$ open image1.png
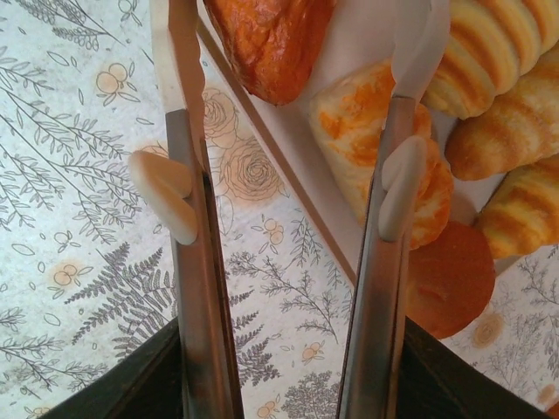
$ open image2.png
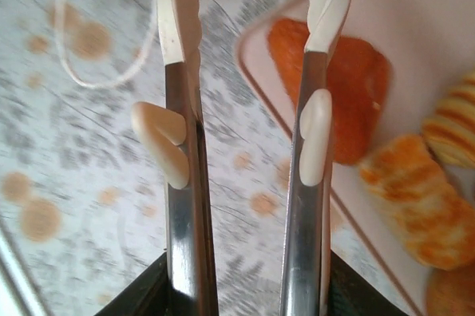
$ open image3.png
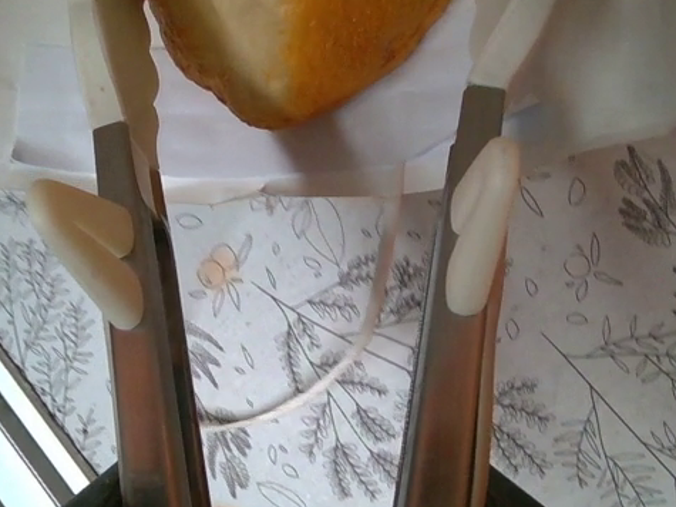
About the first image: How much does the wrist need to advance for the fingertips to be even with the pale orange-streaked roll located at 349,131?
Projected onto the approach axis, the distance from the fingertips to the pale orange-streaked roll located at 349,131 comes to 10.2 centimetres.
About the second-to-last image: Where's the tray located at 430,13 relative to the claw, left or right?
The tray located at 430,13 is positioned to the gripper's right.
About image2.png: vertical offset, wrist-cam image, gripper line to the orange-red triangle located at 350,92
The up/down move of the end effector in its own frame that lines it up with the orange-red triangle located at 350,92 is 0.5 centimetres up.
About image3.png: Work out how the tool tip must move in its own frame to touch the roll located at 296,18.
Using the gripper's own axes, the move from the fingertips to the roll located at 296,18 is 0.0 centimetres to the right, 7.1 centimetres up and 4.5 centimetres forward.
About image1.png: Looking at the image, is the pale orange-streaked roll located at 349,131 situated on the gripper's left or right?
The pale orange-streaked roll located at 349,131 is positioned to the gripper's right.
